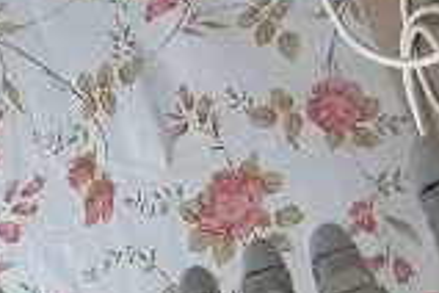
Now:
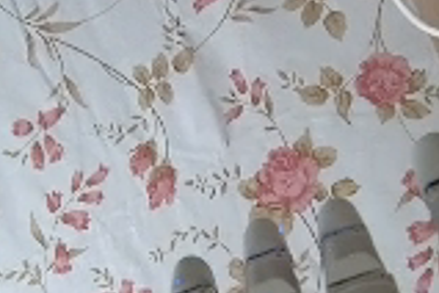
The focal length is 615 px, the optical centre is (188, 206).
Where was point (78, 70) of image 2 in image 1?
[20, 74]
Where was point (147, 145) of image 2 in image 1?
[87, 157]
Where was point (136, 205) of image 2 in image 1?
[71, 220]
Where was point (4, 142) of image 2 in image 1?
out of view
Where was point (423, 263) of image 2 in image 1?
out of view
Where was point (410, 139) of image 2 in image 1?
[359, 167]
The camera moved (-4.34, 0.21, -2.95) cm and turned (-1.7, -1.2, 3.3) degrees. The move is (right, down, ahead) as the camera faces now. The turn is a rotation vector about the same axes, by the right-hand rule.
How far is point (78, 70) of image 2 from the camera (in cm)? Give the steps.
In image 1: (20, 74)
Lens distortion: small, but non-square pixels can throw off triangulation
Depth by eye ≈ 60.3 cm
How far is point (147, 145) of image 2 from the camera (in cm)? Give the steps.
In image 1: (87, 157)
Lens distortion: small, but non-square pixels can throw off triangulation
Depth by eye ≈ 58.5 cm
